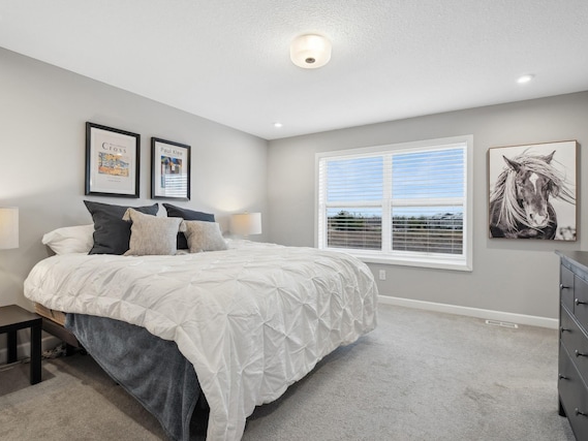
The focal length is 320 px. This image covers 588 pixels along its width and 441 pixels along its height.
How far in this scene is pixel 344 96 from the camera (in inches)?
131

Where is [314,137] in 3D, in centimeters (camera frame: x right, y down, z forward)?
(31, -123, 477)

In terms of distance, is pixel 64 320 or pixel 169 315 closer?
pixel 169 315

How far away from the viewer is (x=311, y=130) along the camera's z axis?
463 centimetres

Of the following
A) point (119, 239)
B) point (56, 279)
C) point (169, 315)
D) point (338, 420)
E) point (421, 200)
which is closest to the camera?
point (169, 315)

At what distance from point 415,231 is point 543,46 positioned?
90.2 inches

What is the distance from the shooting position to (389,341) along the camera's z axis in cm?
288

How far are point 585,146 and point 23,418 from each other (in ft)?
15.9

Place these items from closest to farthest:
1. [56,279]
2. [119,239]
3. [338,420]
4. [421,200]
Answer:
[338,420] < [56,279] < [119,239] < [421,200]

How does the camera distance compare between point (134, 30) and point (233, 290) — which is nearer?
point (233, 290)

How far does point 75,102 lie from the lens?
2.81m

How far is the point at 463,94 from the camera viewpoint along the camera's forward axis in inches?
129

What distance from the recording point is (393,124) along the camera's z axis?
4159 millimetres

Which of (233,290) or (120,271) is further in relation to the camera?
(120,271)

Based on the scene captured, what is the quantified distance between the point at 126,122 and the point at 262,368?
2828 millimetres

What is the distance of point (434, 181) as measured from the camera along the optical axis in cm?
399

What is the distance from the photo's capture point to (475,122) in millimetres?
3642

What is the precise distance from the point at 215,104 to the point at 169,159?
80cm

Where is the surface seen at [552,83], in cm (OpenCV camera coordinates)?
(237, -126, 297)

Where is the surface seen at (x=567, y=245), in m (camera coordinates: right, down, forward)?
(2.72, 0.25, 3.22)

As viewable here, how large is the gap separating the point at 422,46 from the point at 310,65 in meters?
0.83

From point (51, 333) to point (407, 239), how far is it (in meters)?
3.79

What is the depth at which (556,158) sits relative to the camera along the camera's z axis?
10.6ft
